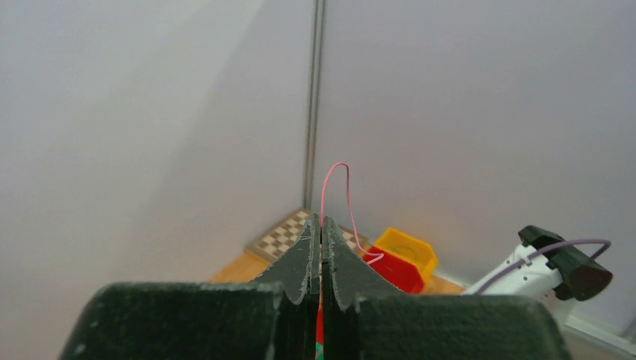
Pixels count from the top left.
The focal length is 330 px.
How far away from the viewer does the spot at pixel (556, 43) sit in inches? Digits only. 27.7
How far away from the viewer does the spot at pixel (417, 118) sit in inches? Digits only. 36.5
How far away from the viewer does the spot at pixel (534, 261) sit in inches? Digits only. 18.8
